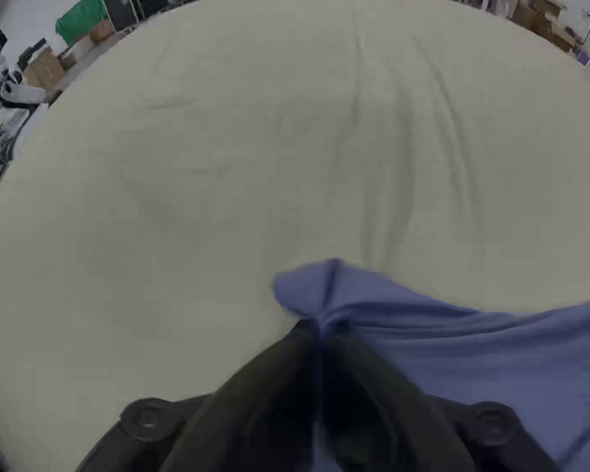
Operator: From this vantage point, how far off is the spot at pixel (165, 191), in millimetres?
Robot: 181 millimetres
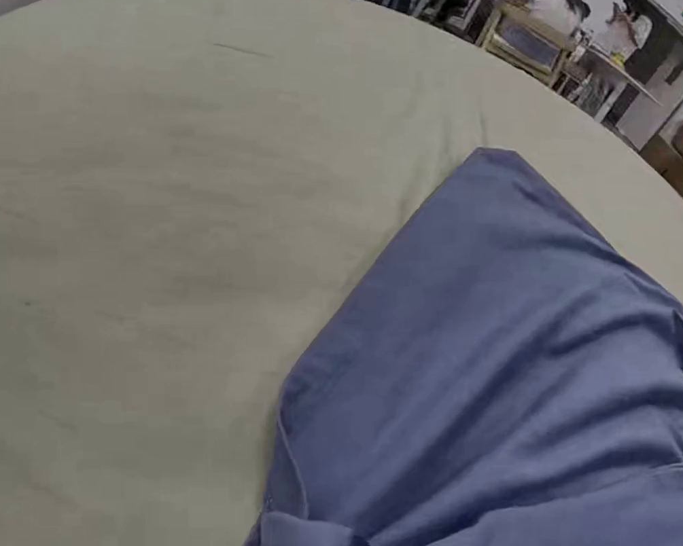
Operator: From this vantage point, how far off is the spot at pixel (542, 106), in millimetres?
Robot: 699 millimetres
